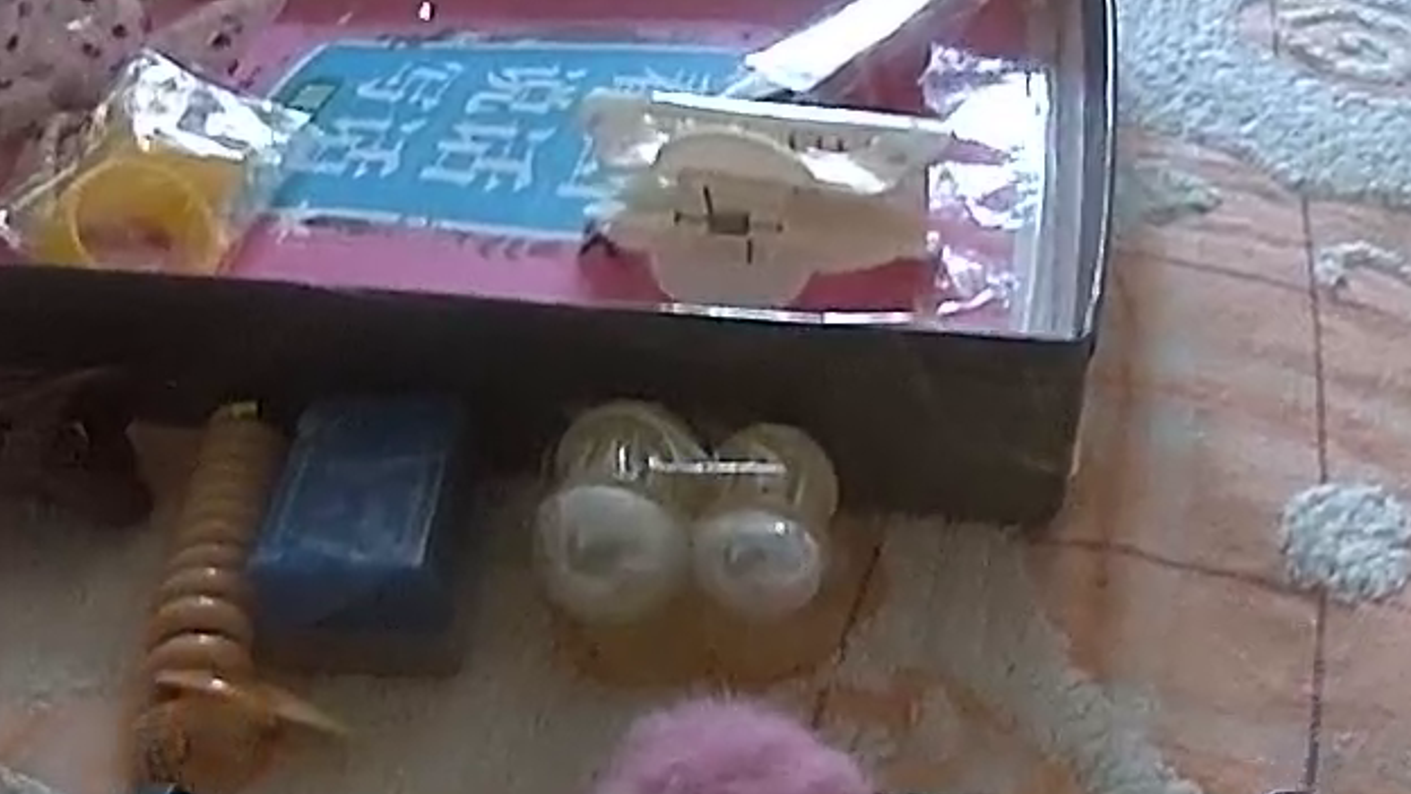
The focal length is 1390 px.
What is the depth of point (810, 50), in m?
0.29
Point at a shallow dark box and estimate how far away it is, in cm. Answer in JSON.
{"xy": [944, 419], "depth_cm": 21.4}
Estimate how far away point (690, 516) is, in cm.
20.1
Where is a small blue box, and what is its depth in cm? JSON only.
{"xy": [353, 573], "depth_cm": 20.0}
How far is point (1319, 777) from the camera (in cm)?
18.4
